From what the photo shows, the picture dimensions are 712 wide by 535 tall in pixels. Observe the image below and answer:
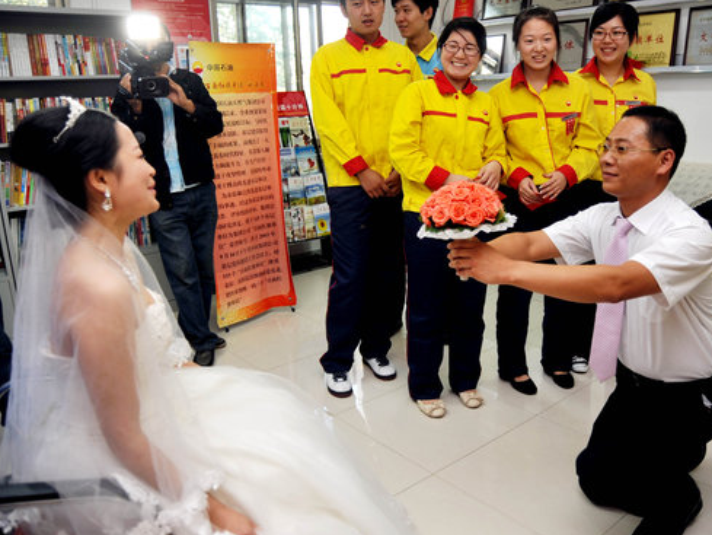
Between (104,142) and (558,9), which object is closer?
(104,142)

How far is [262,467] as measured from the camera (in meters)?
1.20

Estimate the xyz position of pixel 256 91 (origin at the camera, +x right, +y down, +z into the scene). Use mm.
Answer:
(-569, -1016, 3393)

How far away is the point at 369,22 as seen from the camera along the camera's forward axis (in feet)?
8.18

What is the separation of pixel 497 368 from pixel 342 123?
143cm

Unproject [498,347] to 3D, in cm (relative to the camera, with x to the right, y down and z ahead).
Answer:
(68, 38, 275)

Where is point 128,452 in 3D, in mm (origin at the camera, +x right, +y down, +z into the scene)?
(-435, 355, 1140)

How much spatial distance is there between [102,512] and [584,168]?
2180mm

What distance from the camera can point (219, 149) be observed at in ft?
10.7

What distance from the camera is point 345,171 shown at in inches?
101

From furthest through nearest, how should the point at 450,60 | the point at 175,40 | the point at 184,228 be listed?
the point at 175,40 > the point at 184,228 > the point at 450,60

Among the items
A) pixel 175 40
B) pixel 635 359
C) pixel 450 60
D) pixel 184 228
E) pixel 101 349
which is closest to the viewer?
pixel 101 349

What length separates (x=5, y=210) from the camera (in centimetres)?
306

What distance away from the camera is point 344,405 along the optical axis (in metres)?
2.61

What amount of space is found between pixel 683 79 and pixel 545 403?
2.58 m

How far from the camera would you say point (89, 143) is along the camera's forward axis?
1.22 meters

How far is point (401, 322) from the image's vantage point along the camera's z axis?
3.50m

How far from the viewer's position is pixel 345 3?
8.26 ft

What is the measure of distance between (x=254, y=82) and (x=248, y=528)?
9.11ft

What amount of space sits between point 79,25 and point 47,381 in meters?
2.92

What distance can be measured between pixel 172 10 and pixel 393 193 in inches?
89.3

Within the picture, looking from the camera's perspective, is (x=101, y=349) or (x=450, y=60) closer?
(x=101, y=349)

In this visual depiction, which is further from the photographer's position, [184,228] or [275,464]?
[184,228]
